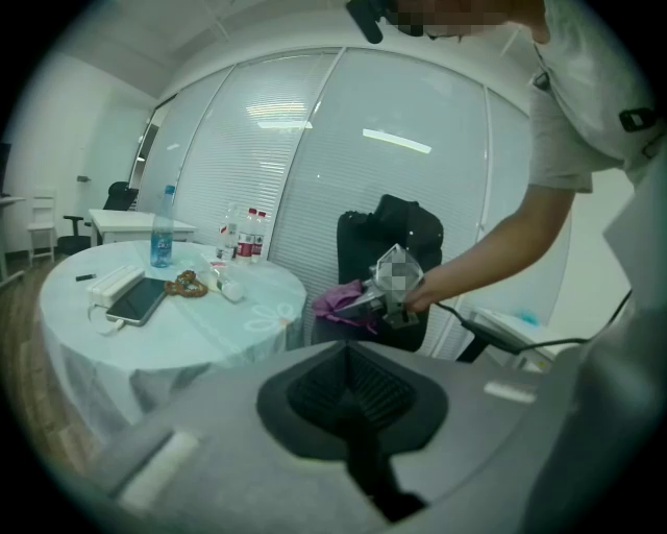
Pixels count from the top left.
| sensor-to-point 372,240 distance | 598 mm |
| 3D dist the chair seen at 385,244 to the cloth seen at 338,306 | 382 mm |
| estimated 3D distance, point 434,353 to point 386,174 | 1077 mm |
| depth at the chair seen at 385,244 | 606 mm |
